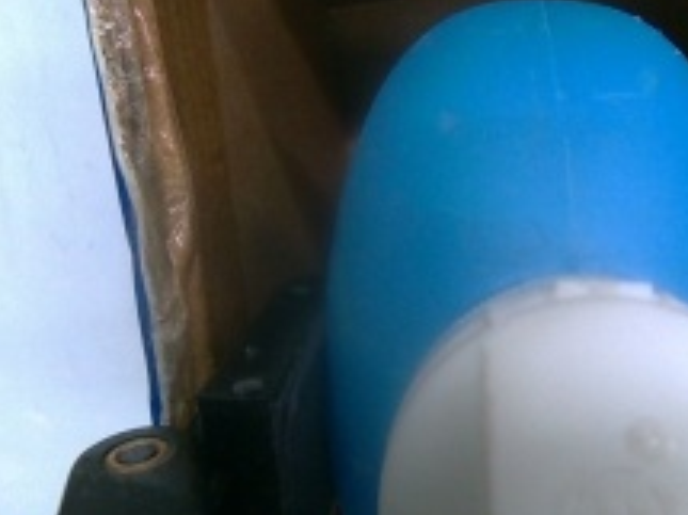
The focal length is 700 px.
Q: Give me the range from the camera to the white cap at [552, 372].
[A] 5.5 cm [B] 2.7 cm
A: [A] 5.5 cm
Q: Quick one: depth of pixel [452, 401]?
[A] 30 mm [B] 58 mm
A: [B] 58 mm
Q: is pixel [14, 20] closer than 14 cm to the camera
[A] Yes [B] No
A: [B] No
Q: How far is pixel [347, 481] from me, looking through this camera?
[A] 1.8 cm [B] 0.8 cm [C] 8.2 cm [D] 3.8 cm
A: [C] 8.2 cm
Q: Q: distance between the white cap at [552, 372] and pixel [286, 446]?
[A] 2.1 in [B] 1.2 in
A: [B] 1.2 in
